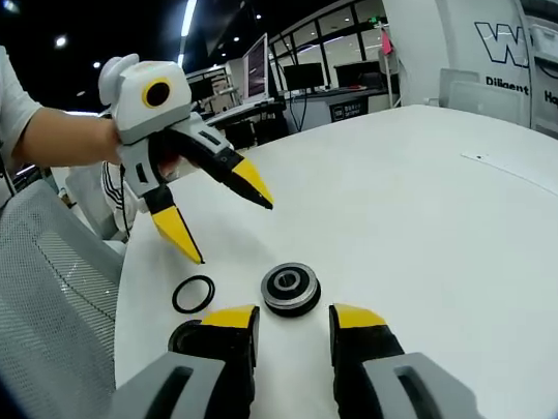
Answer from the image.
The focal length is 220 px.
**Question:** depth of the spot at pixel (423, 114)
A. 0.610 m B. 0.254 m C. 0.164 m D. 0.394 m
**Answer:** A.

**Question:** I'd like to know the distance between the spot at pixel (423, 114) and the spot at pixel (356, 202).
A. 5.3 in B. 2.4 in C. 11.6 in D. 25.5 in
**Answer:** D.

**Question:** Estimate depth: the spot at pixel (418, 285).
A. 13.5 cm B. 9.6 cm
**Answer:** A.

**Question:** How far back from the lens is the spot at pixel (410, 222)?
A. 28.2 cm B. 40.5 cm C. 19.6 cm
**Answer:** C.

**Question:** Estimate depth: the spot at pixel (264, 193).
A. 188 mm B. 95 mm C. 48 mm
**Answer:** A.

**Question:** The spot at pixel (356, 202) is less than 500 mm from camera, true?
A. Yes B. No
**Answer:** A.

